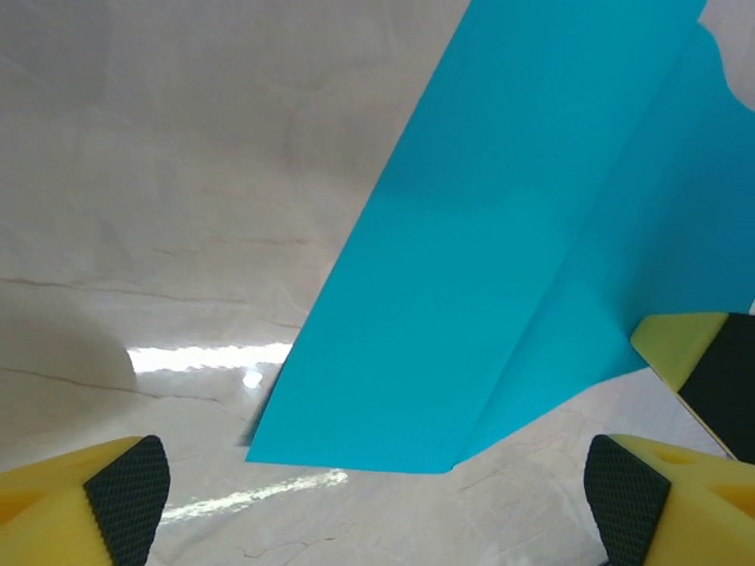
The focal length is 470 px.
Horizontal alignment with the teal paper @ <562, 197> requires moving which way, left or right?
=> Easy: right.
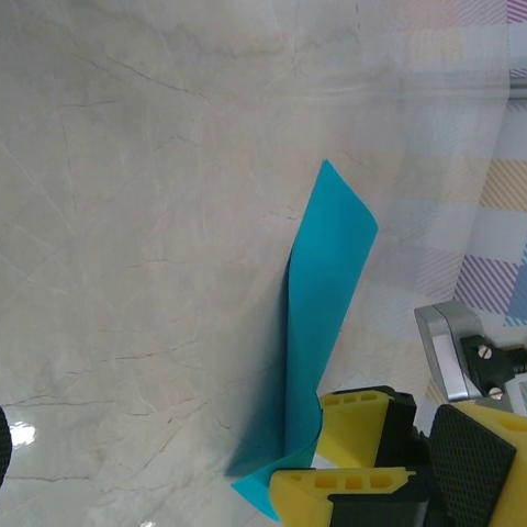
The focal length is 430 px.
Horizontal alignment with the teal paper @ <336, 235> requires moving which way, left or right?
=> Easy: right.
